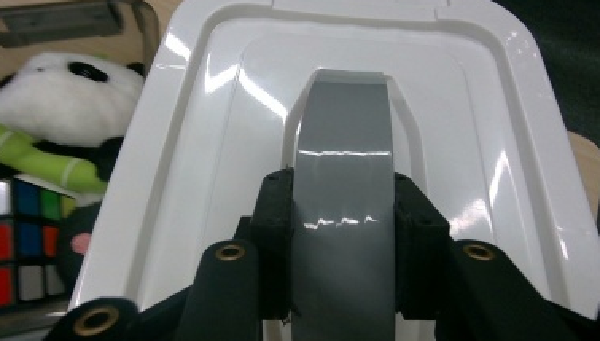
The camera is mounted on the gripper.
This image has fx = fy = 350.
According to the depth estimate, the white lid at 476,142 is 14.0 cm from the camera.
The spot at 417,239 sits 7.0 cm from the camera.
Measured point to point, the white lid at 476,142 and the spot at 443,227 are 8.5 cm apart.
